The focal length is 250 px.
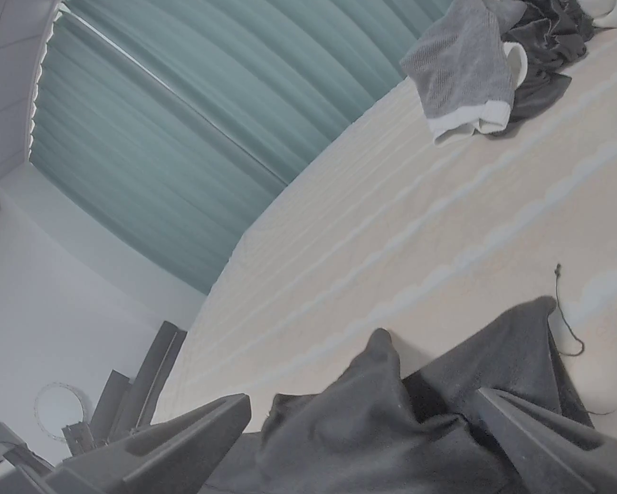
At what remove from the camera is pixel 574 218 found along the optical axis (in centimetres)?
9.6

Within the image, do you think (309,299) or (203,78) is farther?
(203,78)

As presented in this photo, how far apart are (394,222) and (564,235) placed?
6.90 inches

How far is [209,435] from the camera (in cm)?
6.4

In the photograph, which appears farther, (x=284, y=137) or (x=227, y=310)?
(x=284, y=137)

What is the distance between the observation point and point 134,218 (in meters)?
2.06

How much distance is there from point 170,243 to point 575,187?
8.387 feet

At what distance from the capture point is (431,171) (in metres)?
0.27

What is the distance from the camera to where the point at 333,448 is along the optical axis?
0.11 meters

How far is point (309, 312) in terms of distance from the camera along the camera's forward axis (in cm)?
28.9

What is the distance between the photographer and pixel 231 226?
2.01 m

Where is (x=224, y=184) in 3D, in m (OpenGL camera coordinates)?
(-0.611, 0.452, -1.776)

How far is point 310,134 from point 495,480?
5.348 feet

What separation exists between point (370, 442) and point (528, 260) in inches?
5.48

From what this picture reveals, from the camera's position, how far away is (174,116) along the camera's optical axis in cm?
150.0

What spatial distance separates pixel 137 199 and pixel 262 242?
176.2cm

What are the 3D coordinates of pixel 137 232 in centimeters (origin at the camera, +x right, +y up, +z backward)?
(-163.1, 16.1, -216.8)

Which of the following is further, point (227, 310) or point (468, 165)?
point (227, 310)

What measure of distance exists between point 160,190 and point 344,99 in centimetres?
152.3

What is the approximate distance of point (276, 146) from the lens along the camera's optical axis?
155.8 cm

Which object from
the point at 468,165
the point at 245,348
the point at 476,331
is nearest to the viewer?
the point at 476,331

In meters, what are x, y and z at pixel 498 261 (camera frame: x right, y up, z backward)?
(0.121, -0.007, -0.128)

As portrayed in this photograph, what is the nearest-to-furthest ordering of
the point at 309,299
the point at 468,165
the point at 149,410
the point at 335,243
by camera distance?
the point at 468,165 < the point at 309,299 < the point at 335,243 < the point at 149,410
